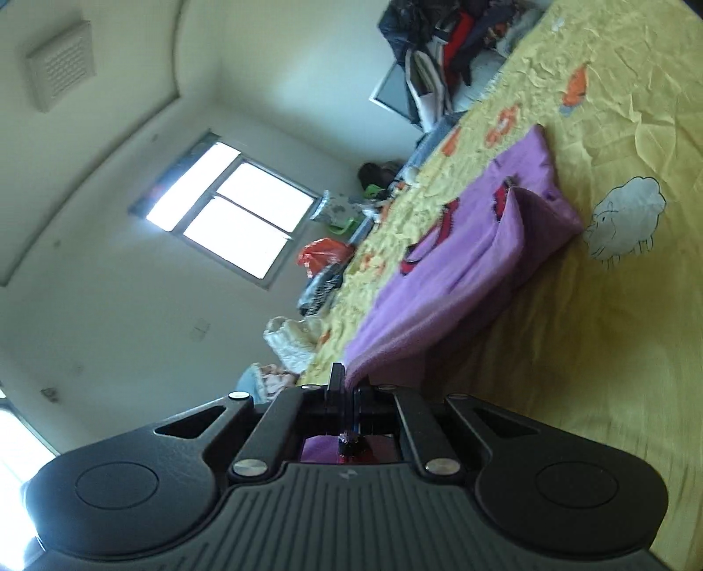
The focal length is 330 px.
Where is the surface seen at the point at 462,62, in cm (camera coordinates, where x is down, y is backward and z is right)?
(-148.1, -161.6, 71.6)

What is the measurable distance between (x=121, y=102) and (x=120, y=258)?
139.6 centimetres

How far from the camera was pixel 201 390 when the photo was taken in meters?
2.244

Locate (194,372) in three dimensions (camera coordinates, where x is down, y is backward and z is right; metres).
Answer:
(0.587, -2.269, -1.185)

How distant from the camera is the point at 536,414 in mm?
163

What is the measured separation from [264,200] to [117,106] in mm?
1715

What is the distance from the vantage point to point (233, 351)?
2.414 m

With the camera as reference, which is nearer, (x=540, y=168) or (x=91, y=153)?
(x=540, y=168)

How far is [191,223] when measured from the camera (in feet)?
8.727

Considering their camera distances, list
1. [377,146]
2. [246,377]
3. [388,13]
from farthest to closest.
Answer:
[377,146]
[388,13]
[246,377]

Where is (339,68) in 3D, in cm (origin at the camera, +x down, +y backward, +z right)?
(-201.9, -242.6, -8.8)

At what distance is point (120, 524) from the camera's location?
3.3 cm

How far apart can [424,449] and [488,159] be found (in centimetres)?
51.8

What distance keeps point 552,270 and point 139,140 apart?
11.202ft

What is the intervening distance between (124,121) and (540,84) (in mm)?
3175

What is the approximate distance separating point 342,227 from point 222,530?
9.560 feet

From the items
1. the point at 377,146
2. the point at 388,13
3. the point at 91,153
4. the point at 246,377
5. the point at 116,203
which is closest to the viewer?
the point at 246,377

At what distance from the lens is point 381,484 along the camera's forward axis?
0.171ft

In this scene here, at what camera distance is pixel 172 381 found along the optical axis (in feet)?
7.173

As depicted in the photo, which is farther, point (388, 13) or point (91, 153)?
point (91, 153)

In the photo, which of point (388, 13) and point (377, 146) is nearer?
point (388, 13)

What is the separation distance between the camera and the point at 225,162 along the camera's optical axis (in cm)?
297.5

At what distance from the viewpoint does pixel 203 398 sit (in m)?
2.233
